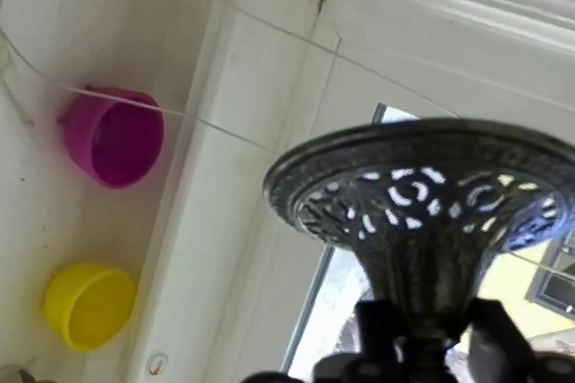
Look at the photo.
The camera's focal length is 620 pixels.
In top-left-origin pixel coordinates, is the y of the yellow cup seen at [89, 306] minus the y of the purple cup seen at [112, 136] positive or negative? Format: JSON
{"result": "positive"}
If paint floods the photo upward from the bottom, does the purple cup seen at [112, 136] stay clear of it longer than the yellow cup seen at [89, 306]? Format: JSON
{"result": "yes"}
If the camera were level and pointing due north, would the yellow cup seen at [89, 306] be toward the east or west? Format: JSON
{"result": "west"}
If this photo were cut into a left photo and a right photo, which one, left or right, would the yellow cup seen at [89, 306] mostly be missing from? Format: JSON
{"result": "right"}
